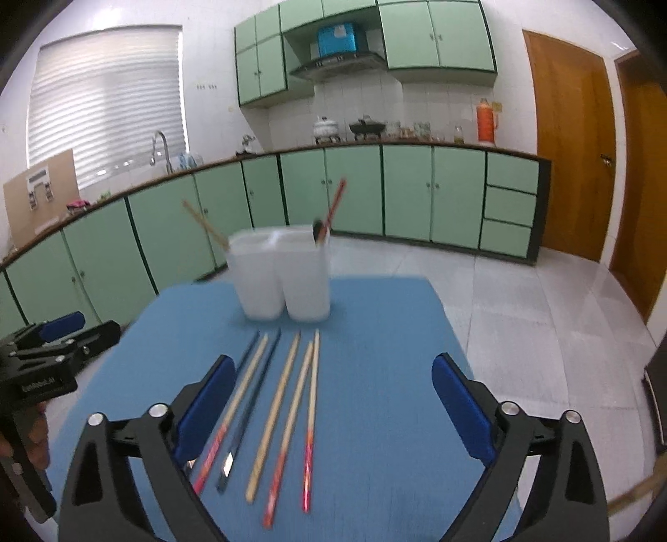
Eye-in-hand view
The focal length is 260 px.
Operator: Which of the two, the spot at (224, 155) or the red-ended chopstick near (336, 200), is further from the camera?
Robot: the spot at (224, 155)
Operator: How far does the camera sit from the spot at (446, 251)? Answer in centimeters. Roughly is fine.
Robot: 172cm
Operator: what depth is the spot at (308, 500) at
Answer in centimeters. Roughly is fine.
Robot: 16cm
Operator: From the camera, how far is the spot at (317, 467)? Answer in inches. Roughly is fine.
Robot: 7in
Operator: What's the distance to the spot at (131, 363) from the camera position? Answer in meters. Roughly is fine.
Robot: 0.30m
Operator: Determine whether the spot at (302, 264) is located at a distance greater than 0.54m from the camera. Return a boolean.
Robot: false
